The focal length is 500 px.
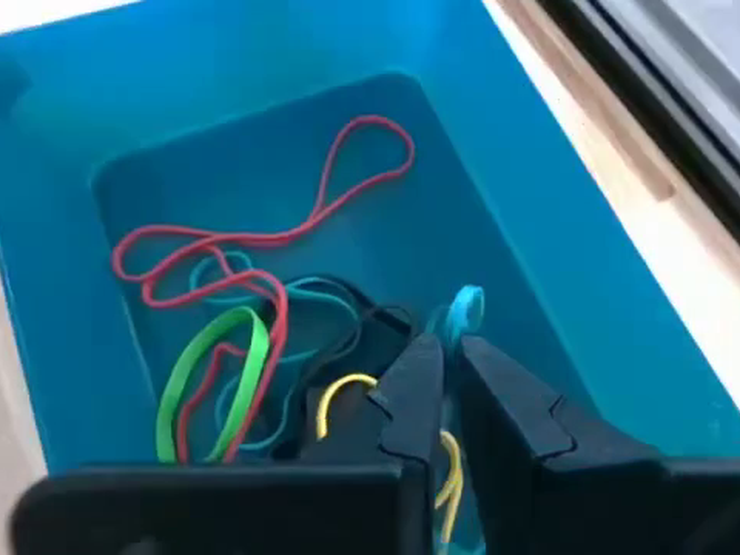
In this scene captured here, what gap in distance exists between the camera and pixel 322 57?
241 mm

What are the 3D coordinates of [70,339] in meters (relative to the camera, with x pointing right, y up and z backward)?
(-0.096, -0.020, -0.169)

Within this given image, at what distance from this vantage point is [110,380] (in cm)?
18.2

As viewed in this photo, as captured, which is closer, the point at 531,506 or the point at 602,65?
the point at 531,506

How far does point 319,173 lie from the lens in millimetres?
242

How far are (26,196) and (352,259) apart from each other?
0.400 ft

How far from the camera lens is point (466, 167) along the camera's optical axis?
0.24 meters

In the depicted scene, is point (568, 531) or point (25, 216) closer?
point (568, 531)

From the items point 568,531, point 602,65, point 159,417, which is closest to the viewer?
point 568,531

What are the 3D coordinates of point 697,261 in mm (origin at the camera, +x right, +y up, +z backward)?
(160, 8, -232)

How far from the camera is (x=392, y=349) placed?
0.20 m

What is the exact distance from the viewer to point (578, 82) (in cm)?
26.6

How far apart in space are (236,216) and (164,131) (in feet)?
0.18

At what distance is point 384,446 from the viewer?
61 millimetres

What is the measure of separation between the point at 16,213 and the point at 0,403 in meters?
0.08

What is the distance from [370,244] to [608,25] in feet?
0.59

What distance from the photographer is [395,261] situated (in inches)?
8.99
